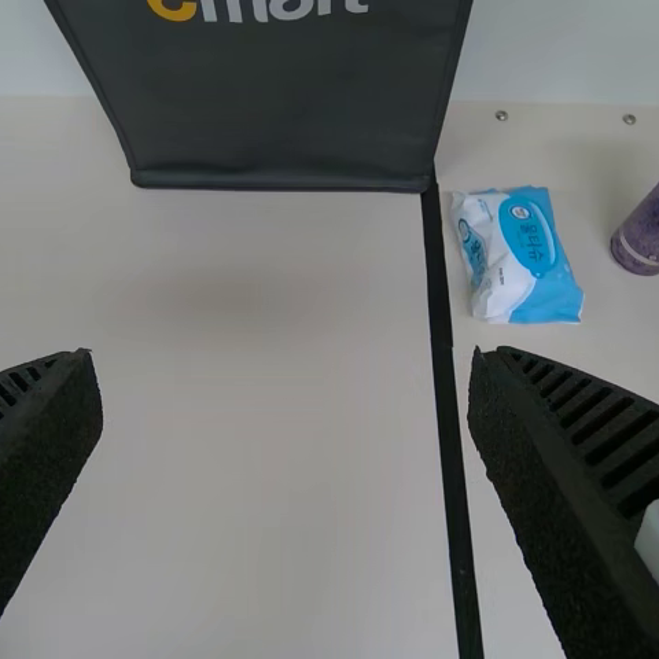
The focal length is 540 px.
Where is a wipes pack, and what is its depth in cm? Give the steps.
Position in the image: (521, 260)
Opposite edges: (499, 189), (531, 323)
Apparent size = √((531 - 499)² + (323 - 189)²) = 138 px
Physical size ≈ 12.3 cm
Distance = focal length × physical size / apparent size = 540 × 12.3 / 138 = 48.1 cm
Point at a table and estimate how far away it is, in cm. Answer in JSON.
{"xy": [254, 521], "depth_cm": 40.6}
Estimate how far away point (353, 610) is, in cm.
38.1
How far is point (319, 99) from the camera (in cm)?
44.8
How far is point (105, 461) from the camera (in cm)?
42.4
